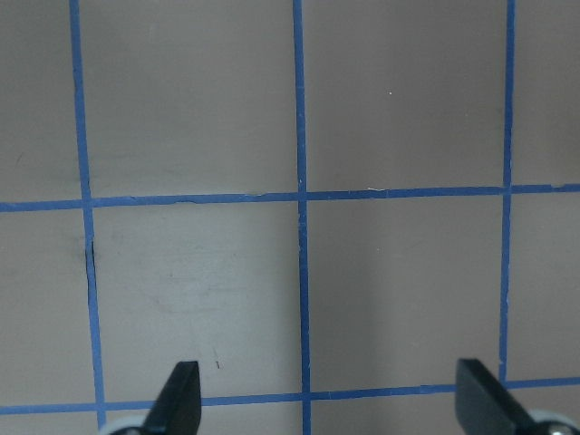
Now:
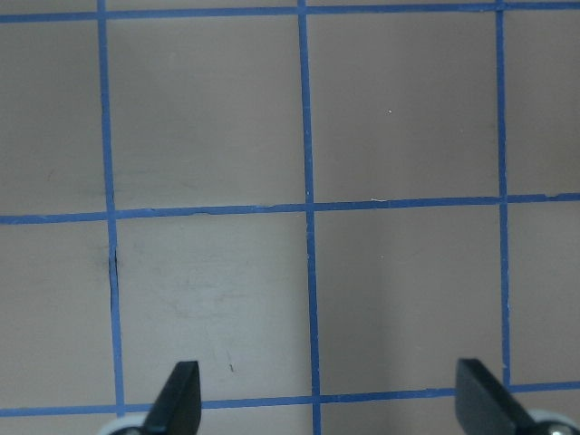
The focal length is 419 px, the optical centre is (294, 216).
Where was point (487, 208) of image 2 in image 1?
[490, 199]
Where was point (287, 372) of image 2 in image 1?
[277, 369]
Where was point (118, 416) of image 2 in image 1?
[99, 414]
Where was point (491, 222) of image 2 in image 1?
[494, 214]
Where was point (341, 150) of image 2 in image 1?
[336, 135]
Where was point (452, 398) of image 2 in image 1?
[450, 396]
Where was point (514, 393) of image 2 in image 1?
[511, 390]
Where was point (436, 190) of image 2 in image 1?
[437, 179]
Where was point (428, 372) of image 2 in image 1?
[423, 368]
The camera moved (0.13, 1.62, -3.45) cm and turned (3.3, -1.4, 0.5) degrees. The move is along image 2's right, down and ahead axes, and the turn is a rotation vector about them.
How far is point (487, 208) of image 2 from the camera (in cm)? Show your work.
In image 1: (490, 199)
Lens distortion: small
Without the rotation = (490, 199) rotated by (-3.3, 1.4, -0.5) degrees = (502, 221)
Parallax in x = 502 - 487 = 15 px
Pixels from centre = 502 - 294 = 208 px
Depth = (focal length · move right - pixels from centre · move ahead) / parallax = (419 · 0.13 - 208 · (-3.45)) / 15 = (54.47 - (-717.6)) / 15 = 772.07 / 15 = 51.5 cm
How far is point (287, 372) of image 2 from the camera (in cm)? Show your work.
In image 1: (277, 369)
Lens distortion: small
Without the rotation = (277, 369) rotated by (-3.3, 1.4, -0.5) degrees = (288, 397)
Parallax in y = 397 - 372 = 25 px
Pixels from centre = 397 - 216 = 181 px
Depth = (focal length · move down - pixels from centre · move ahead) / parallax = (419 · 1.62 - 181 · (-3.45)) / 25 = (678.78 - (-624.45)) / 25 = 1303.23 / 25 = 52.1 cm
